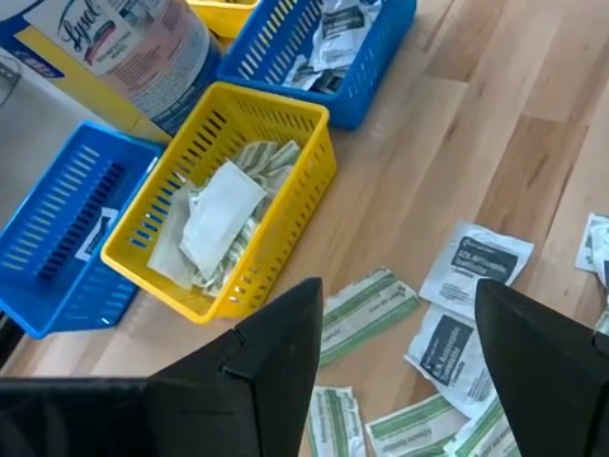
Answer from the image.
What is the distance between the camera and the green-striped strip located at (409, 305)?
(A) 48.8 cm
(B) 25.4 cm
B
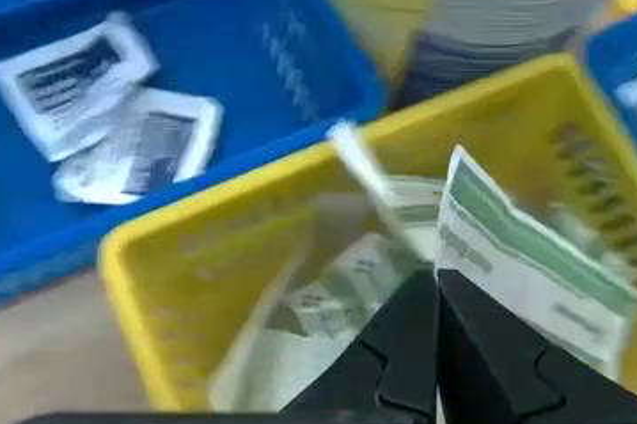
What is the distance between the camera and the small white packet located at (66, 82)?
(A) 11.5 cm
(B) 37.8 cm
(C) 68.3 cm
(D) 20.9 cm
D
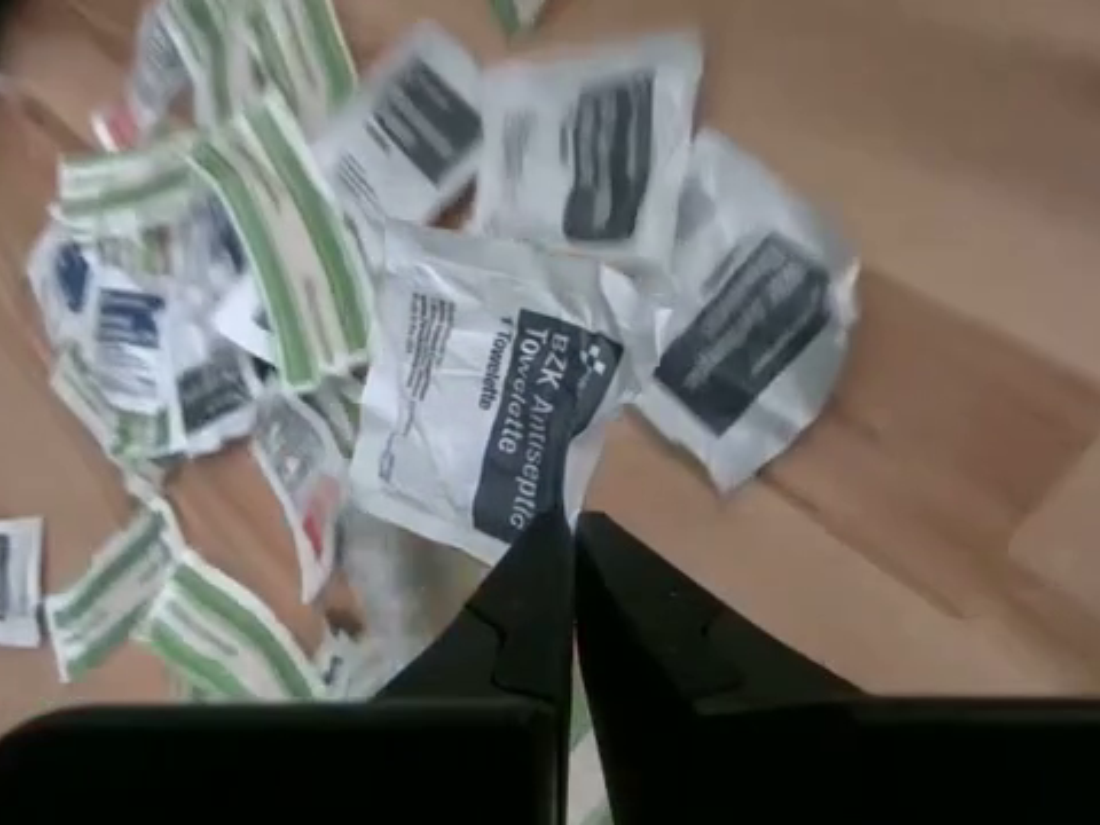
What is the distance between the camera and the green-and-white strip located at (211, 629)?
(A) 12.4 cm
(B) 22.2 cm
B
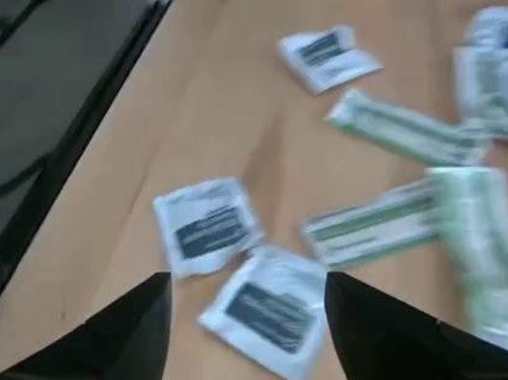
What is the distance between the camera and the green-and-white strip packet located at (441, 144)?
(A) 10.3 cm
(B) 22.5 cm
B
